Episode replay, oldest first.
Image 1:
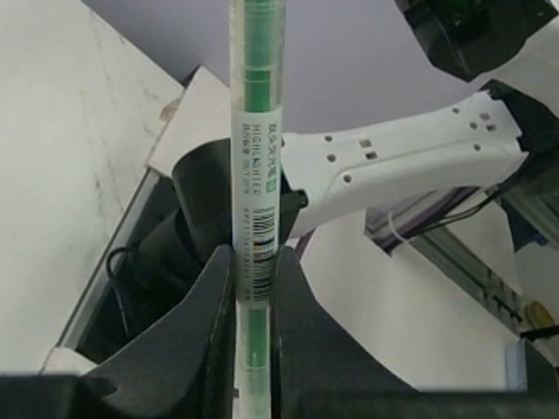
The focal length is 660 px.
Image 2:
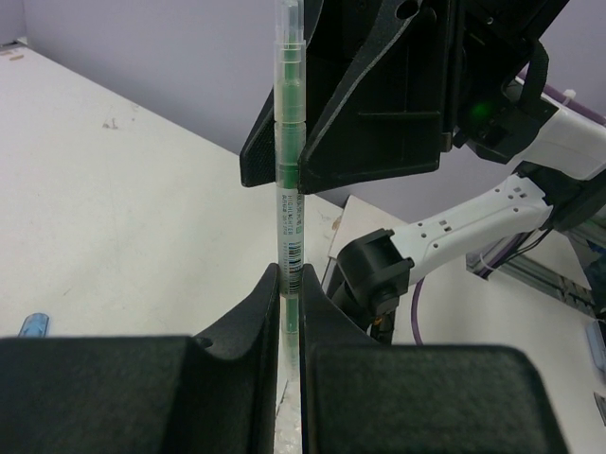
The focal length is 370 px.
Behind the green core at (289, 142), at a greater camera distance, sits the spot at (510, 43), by 107 mm.
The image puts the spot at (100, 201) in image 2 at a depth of 518 mm.
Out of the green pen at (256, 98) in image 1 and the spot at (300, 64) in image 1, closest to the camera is the green pen at (256, 98) in image 1.
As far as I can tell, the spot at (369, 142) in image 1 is 470 mm from the camera.
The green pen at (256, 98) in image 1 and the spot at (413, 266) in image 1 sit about 747 mm from each other.
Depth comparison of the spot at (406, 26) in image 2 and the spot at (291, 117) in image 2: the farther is the spot at (406, 26) in image 2.
